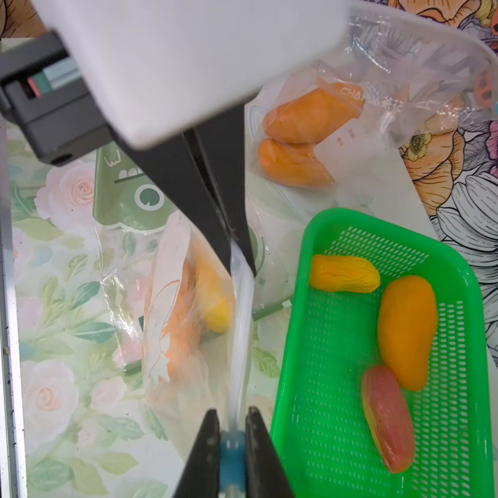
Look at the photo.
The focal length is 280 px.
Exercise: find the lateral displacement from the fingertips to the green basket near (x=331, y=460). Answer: Right by 13.3 cm
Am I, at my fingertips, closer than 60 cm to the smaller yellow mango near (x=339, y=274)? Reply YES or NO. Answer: YES
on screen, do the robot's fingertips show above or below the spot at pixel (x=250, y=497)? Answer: Above
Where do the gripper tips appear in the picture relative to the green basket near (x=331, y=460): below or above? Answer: Above
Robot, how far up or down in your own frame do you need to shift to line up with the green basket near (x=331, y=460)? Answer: Down by 30.3 cm
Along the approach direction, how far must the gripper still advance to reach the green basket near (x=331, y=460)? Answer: 16.1 cm
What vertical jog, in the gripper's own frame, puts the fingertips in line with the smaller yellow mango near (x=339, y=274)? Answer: Down by 11.0 cm
